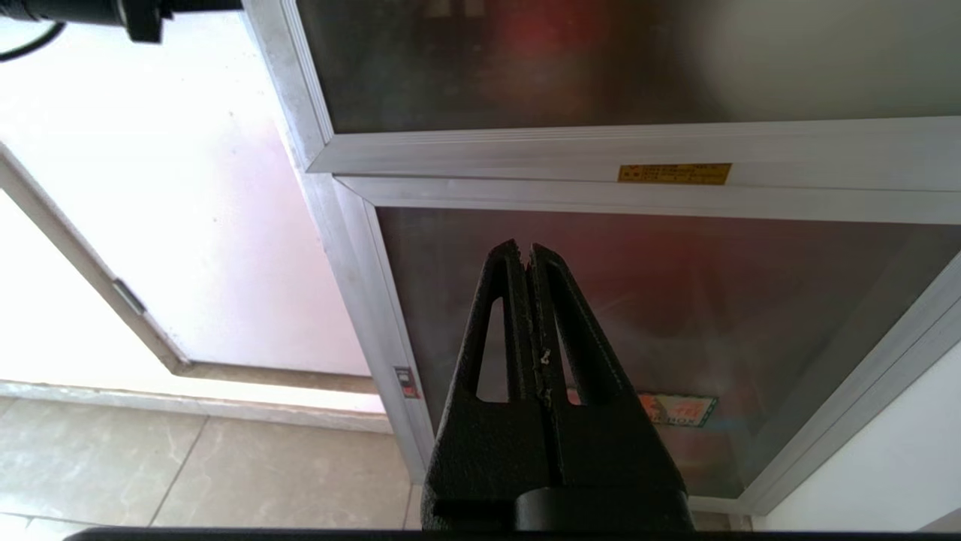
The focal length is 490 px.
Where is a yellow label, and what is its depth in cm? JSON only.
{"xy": [685, 173], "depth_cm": 40.7}
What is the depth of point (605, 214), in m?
0.455
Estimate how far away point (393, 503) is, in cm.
115.1
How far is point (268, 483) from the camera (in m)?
1.199
